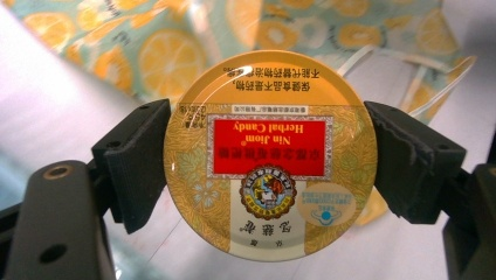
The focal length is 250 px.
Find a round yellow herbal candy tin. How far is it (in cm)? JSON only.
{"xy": [270, 149], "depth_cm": 7.7}
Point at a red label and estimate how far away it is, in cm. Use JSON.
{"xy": [254, 142], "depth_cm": 7.7}
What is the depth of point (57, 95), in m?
0.22
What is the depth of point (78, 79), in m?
0.23
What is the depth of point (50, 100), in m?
0.22
